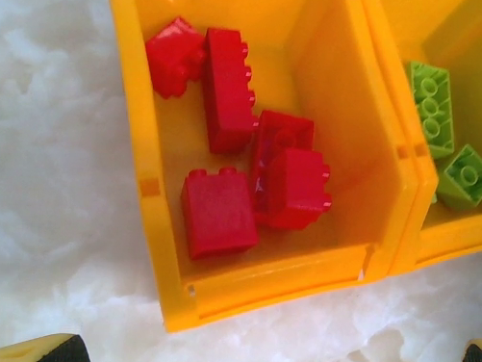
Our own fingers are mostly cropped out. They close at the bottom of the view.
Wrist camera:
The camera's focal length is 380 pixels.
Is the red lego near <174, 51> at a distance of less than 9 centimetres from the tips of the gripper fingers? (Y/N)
N.
